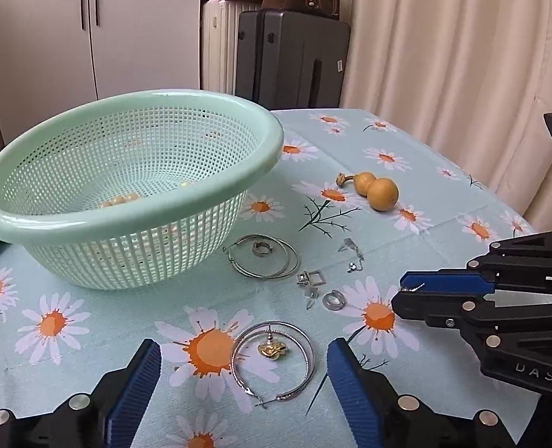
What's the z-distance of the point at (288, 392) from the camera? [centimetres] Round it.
13 centimeters

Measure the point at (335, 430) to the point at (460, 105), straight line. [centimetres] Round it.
100 centimeters

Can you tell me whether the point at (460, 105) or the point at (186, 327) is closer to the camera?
the point at (186, 327)

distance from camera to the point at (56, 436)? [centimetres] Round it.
4 centimeters

